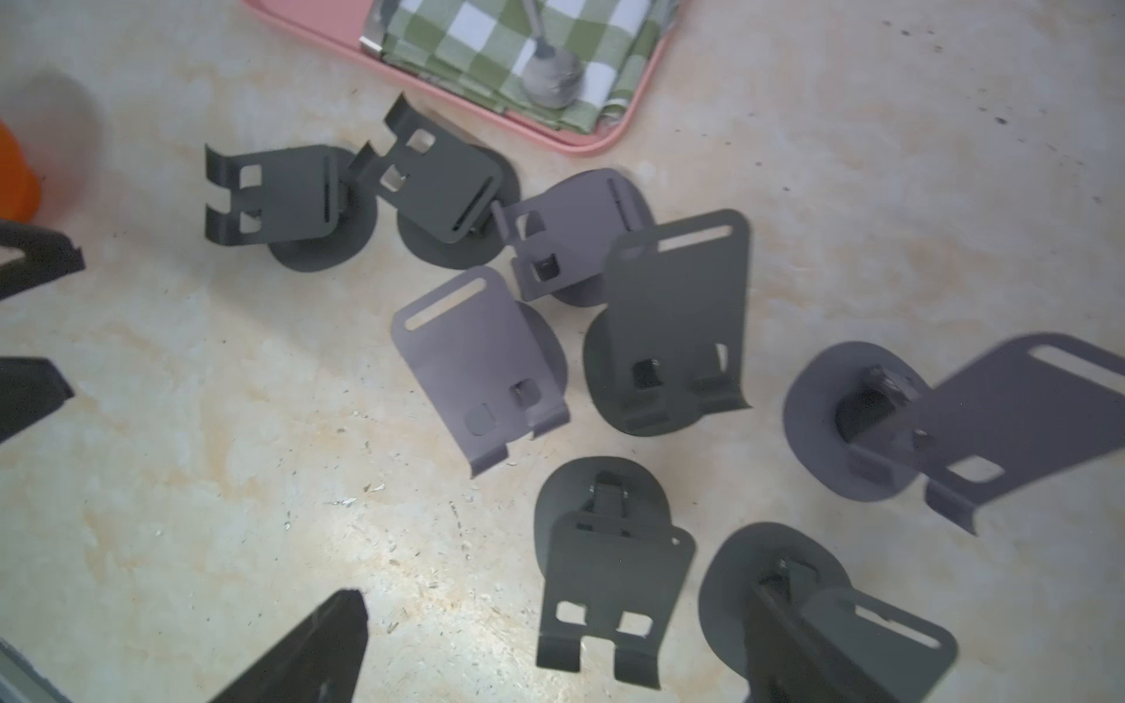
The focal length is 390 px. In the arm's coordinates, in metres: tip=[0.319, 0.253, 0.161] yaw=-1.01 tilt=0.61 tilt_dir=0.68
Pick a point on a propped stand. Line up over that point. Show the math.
Propped stand: at (662, 350)
Where the gripper would land: (570, 534)
Error right in the picture ~ 0.040 m
Error up in the picture ~ 0.072 m
Picture right, in the arm's axes = (cos(yaw), sin(yaw)) = (cos(-1.01), sin(-1.01)) = (0.532, -0.847)
Picture up, in the arm's axes = (-sin(yaw), cos(yaw)) = (0.847, 0.532)
Move = error right * picture right + error up * picture up = 0.040 * (0.532, -0.847) + 0.072 * (0.847, 0.532) = (0.082, 0.004) m
Goal = tip + move = (0.319, 0.253) + (0.082, 0.004) = (0.401, 0.257) m
Distance to move = sqrt(0.082**2 + 0.004**2) = 0.082 m
Lined up to begin with (within 0.02 m)? 0.082 >= 0.02, so no
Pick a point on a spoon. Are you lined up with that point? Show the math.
Spoon: at (552, 71)
Where the gripper would land: (570, 534)
Error right in the picture ~ -0.013 m
Error up in the picture ~ 0.246 m
Picture right, in the arm's axes = (cos(yaw), sin(yaw)) = (cos(-1.01), sin(-1.01)) = (0.532, -0.847)
Picture up, in the arm's axes = (-sin(yaw), cos(yaw)) = (0.847, 0.532)
Move = error right * picture right + error up * picture up = -0.013 * (0.532, -0.847) + 0.246 * (0.847, 0.532) = (0.201, 0.142) m
Goal = tip + move = (0.319, 0.253) + (0.201, 0.142) = (0.520, 0.395) m
Distance to move = sqrt(0.201**2 + 0.142**2) = 0.246 m
Lined up (within 0.02 m)? 0.246 >= 0.02, so no
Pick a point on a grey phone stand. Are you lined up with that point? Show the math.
Grey phone stand: at (615, 555)
Where the gripper would land: (570, 534)
Error right in the picture ~ 0.017 m
Error up in the picture ~ -0.008 m
Picture right, in the arm's axes = (cos(yaw), sin(yaw)) = (cos(-1.01), sin(-1.01)) = (0.532, -0.847)
Picture up, in the arm's axes = (-sin(yaw), cos(yaw)) = (0.847, 0.532)
Move = error right * picture right + error up * picture up = 0.017 * (0.532, -0.847) + (-0.008) * (0.847, 0.532) = (0.002, -0.019) m
Goal = tip + move = (0.319, 0.253) + (0.002, -0.019) = (0.321, 0.234) m
Distance to move = sqrt(0.002**2 + (-0.019)**2) = 0.019 m
Lined up (within 0.02 m)? 0.019 < 0.02, so yes
